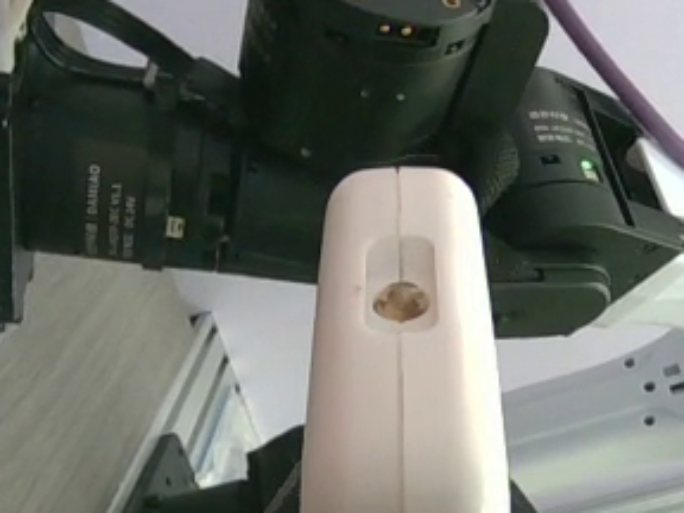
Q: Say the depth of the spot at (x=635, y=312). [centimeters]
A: I'd estimate 32.1 cm.
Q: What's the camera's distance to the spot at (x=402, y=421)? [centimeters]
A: It's about 7.4 cm away.
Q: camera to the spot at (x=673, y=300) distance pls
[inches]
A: Somewhere near 12.7 in.
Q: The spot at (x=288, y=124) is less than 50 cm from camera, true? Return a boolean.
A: True
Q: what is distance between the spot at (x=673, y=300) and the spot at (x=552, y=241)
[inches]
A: Around 3.0 in, point to point.
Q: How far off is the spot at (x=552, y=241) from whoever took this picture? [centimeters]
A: Somewhere near 27.5 cm.
